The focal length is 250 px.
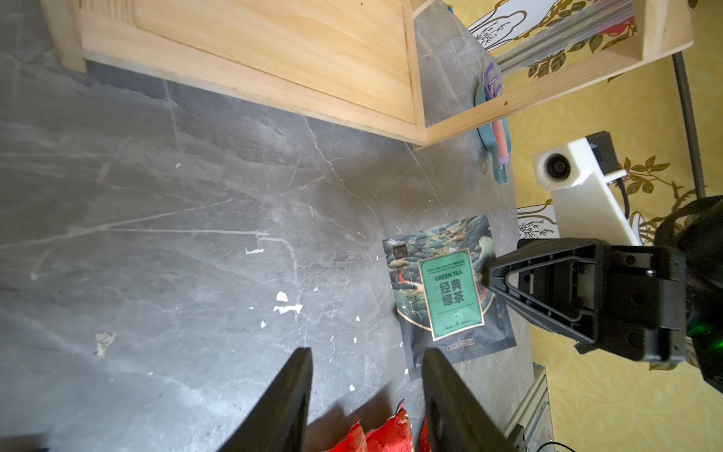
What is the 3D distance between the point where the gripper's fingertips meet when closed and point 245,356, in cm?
11.9

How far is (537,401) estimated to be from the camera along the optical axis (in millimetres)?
559

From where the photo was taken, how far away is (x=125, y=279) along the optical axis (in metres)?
0.137

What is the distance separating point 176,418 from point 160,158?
14.3 centimetres

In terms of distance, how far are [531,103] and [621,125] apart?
1.630 feet

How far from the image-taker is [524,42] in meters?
0.624

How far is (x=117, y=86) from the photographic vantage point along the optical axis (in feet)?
0.469

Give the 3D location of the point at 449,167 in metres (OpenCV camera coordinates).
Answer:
(0.137, -0.077, 0.402)

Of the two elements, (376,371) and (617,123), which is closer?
(376,371)

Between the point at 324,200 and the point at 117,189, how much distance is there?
0.136 metres

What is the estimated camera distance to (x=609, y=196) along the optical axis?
0.613 ft

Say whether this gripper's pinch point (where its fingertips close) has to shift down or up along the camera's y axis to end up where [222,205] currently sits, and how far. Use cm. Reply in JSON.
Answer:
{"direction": "up", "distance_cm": 6.0}

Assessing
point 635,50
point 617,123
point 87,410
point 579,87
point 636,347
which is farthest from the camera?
point 617,123

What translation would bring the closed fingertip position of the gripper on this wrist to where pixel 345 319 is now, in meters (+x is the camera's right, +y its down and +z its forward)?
(-0.016, 0.036, 0.138)

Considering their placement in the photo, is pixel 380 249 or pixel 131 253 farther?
pixel 380 249

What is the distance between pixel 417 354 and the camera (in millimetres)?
165

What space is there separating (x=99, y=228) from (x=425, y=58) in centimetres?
42.0

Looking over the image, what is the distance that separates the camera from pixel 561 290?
0.604 ft

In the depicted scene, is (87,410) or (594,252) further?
(594,252)

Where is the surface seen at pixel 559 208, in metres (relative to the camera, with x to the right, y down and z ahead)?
(0.171, -0.009, 0.220)

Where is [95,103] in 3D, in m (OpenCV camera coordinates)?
(-0.145, -0.058, 0.136)

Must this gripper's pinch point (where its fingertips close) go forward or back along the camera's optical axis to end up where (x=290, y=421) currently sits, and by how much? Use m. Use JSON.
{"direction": "back", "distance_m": 0.018}

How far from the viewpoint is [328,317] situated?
222 millimetres

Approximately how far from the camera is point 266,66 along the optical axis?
0.603 ft

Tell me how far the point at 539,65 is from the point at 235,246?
0.810 meters

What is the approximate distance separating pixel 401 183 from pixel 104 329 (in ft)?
0.904

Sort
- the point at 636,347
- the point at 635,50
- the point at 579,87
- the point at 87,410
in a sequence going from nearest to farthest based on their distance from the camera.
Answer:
the point at 87,410
the point at 636,347
the point at 635,50
the point at 579,87
